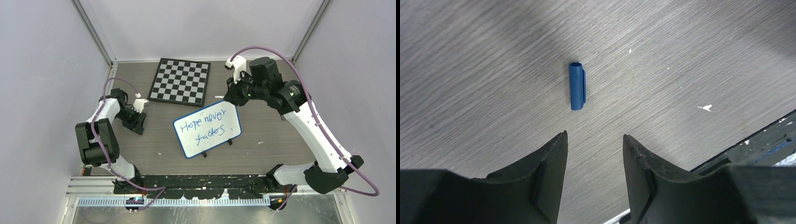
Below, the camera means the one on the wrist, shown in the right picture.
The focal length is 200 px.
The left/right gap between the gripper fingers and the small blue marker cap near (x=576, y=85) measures 0.6 in left.
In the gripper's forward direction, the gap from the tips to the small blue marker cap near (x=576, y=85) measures 1.9 in.
